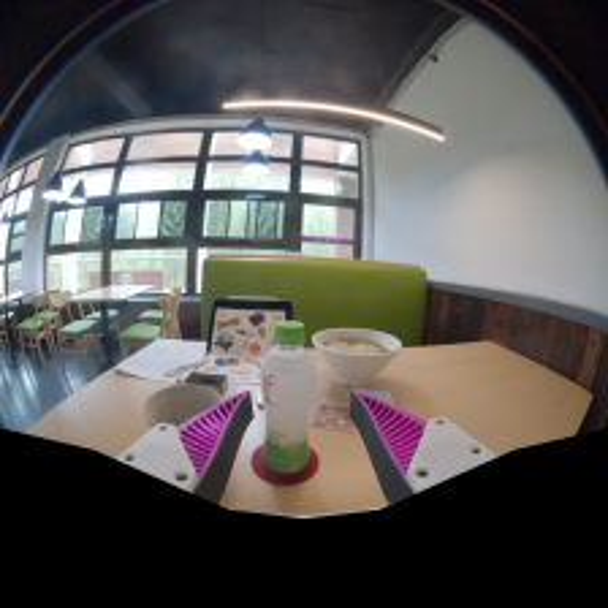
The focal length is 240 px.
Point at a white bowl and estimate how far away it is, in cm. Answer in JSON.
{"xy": [346, 367], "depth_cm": 45.3}
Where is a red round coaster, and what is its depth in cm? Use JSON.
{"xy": [261, 470], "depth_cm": 24.0}
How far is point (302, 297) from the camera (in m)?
1.262
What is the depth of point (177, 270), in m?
2.770
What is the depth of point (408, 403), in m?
0.410
